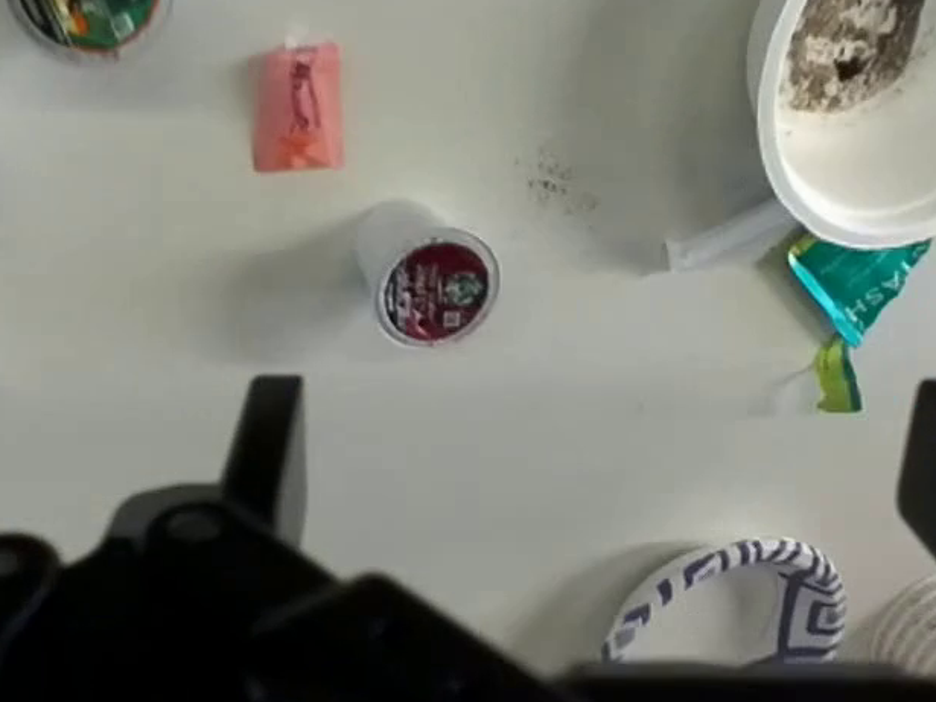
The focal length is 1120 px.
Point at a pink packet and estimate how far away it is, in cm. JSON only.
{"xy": [299, 111], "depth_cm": 39.4}
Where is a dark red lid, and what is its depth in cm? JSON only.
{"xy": [443, 288], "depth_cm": 40.7}
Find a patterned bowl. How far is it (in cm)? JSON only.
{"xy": [813, 600], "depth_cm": 59.6}
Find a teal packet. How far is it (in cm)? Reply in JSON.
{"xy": [857, 288], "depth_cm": 52.7}
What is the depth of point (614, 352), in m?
0.507
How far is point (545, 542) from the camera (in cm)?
55.0
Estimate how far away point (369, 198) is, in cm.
43.0
